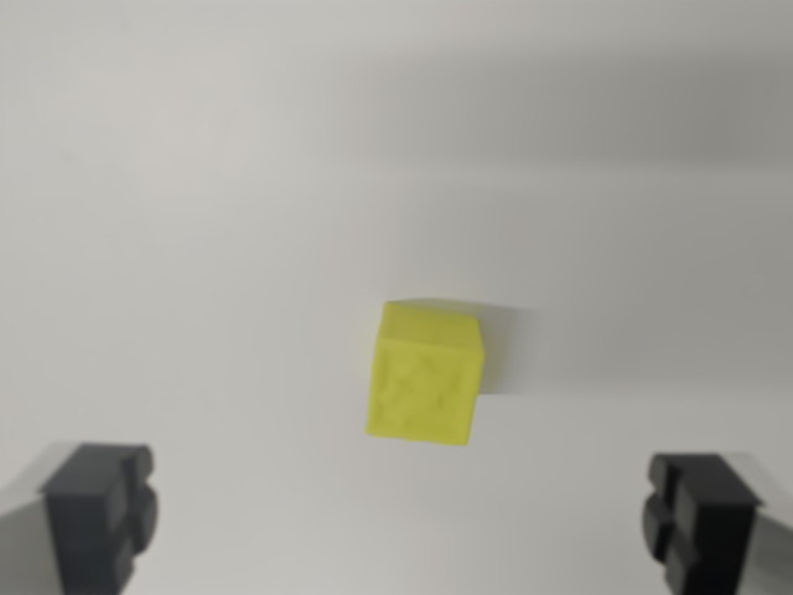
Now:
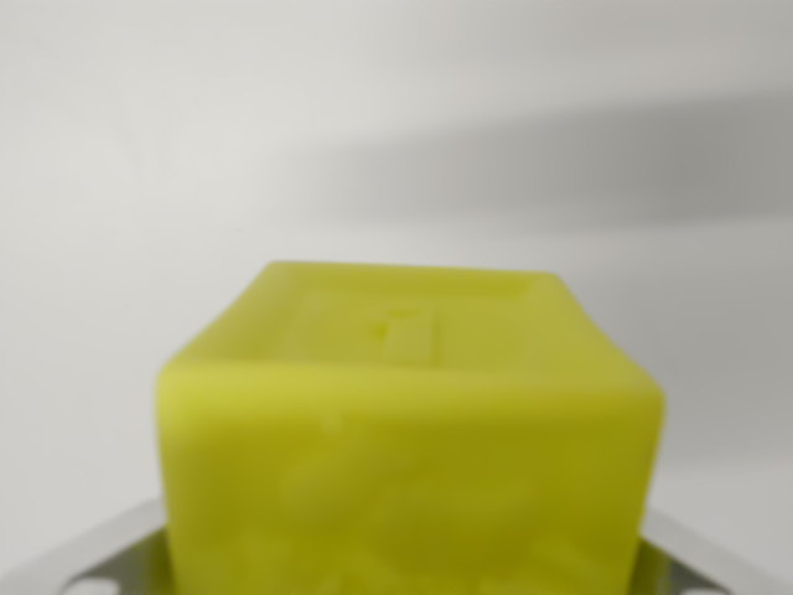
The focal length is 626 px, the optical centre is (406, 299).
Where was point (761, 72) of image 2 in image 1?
[773, 262]
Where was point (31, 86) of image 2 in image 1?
[61, 203]
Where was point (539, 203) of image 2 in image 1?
[545, 356]
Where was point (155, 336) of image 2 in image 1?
[164, 437]
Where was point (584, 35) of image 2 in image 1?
[606, 212]
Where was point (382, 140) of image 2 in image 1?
[400, 286]
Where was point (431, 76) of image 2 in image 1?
[454, 234]
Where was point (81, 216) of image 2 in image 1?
[101, 325]
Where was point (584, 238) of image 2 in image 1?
[584, 391]
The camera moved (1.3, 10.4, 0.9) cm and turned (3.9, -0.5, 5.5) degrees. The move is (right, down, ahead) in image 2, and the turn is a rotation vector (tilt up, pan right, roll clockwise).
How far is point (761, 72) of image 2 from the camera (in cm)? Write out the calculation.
Same point in image 1: (773, 262)
Lens distortion: small
Corrected for the turn = (773, 262) rotated by (-3.9, 0.5, -5.5) degrees = (776, 269)
Disparity in y = 269 - 72 = 197 px
Pixels from centre = 269 - 299 = -30 px
Depth = (focal length * move down - pixels from centre * move ahead) / disparity = (626 * 10.4 - (-30) * 0.9) / 197 = (6510.4 - (-27)) / 197 = 6537.4 / 197 = 33.2 cm
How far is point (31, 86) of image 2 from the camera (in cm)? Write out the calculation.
Same point in image 1: (61, 203)
Lens distortion: small
Corrected for the turn = (61, 203) rotated by (-3.9, 0.5, -5.5) degrees = (65, 279)
Disparity in y = 279 - 86 = 193 px
Pixels from centre = 279 - 299 = -20 px
Depth = (focal length * move down - pixels from centre * move ahead) / disparity = (626 * 10.4 - (-20) * 0.9) / 193 = (6510.4 - (-18)) / 193 = 6528.4 / 193 = 33.8 cm
